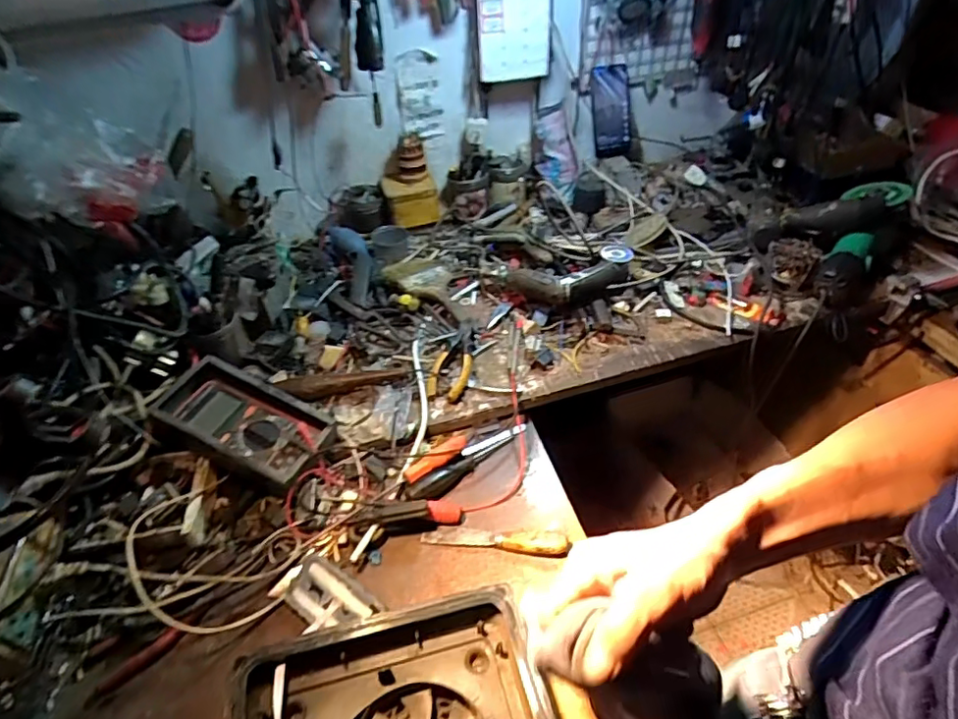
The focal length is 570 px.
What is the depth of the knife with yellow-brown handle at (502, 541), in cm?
64.0
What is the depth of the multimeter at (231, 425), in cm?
69.8
